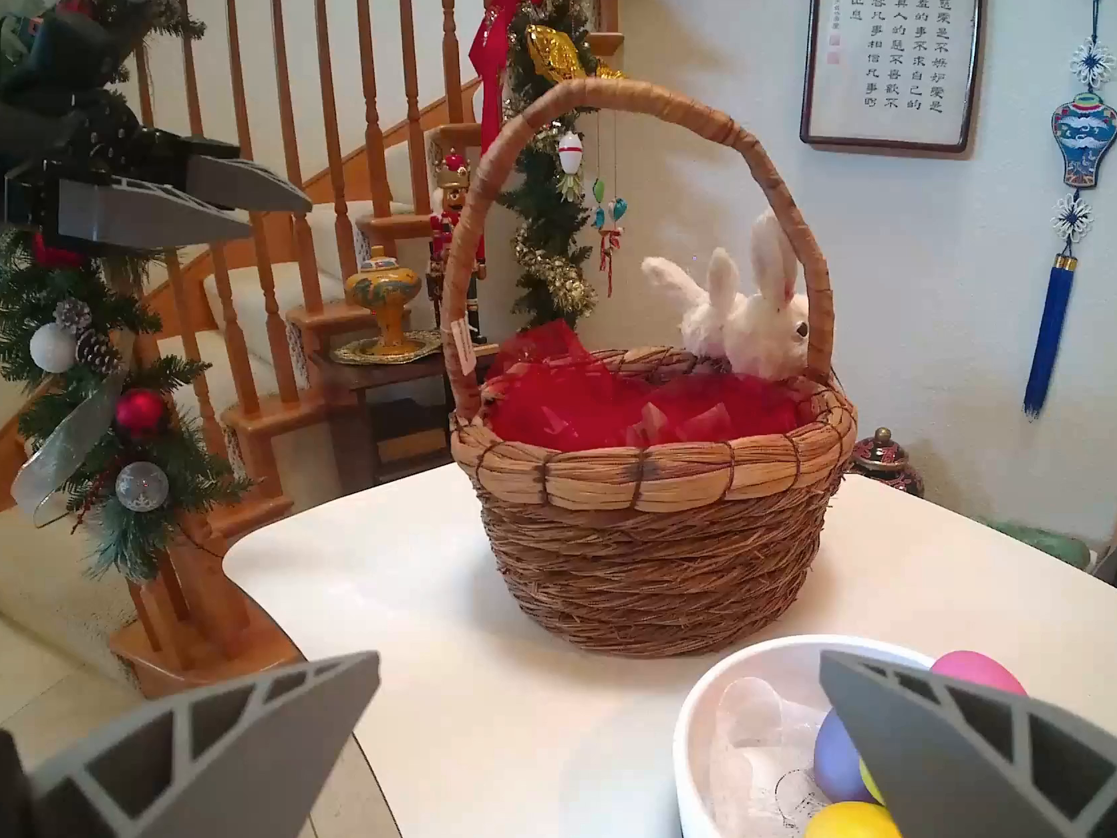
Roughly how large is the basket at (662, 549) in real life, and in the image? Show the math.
Actual size: about 29.4 cm
Opposite edges: (632, 81), (666, 655)
Size in the image = sqrt((666 - 632)^2 + (655 - 81)^2) = 575 px
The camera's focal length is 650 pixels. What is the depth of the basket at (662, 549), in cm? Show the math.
Distance = focal length * actual size / size in the image = 650 * 29.4 / 575 = 33.2 cm
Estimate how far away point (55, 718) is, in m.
1.275
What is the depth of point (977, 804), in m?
0.069
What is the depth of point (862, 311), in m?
1.488
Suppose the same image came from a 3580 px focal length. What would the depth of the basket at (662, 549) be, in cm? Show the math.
Distance = focal length * actual size / size in the image = 3580 * 29.4 / 575 = 183.0 cm
